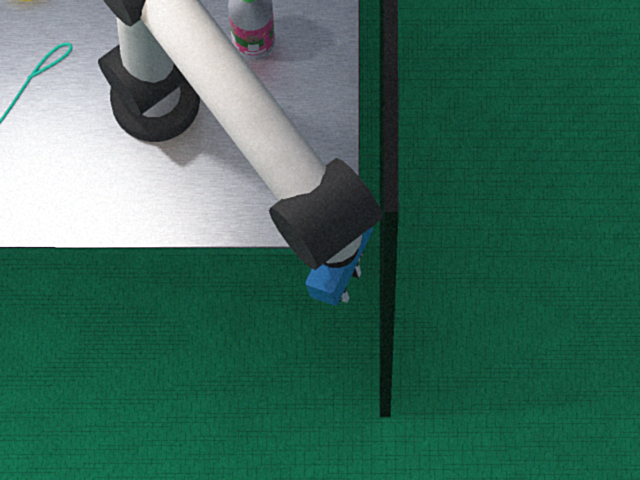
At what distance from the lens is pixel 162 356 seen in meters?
4.961

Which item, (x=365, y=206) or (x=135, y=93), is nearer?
(x=365, y=206)

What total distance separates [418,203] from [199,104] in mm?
1005

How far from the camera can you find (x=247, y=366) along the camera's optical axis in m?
4.952

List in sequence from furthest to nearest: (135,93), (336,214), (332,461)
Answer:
(332,461), (135,93), (336,214)

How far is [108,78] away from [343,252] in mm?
578

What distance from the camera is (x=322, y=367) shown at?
4950 millimetres

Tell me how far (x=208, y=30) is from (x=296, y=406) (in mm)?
1455

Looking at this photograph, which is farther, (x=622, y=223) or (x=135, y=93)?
(x=622, y=223)

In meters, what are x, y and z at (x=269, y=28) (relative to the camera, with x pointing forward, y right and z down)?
(4.084, -0.077, -0.321)

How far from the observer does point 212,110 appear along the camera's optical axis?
3.610m

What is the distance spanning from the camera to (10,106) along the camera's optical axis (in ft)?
13.561

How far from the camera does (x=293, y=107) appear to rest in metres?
4.132

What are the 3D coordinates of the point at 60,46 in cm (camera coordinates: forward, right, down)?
(416.6, -40.1, -29.9)

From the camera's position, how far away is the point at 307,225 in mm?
3549

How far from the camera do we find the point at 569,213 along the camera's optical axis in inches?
198.50

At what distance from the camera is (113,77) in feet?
13.050

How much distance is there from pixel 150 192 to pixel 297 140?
55.3 cm

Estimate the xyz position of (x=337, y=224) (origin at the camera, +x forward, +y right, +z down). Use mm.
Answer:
(3560, 23, -20)

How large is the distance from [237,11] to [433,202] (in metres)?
1.110

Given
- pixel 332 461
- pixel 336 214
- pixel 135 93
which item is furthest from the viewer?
pixel 332 461

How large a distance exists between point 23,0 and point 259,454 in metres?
1.094
